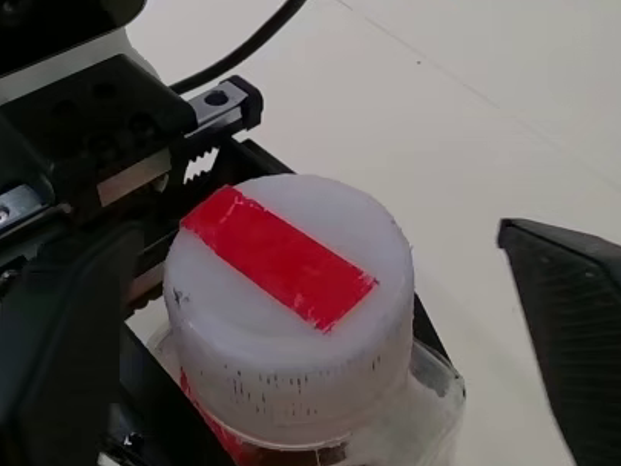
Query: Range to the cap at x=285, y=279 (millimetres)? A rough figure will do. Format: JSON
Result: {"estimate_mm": 105}
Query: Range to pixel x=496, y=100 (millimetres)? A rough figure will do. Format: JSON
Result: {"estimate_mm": 427}
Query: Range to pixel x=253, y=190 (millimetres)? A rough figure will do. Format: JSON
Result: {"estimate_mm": 121}
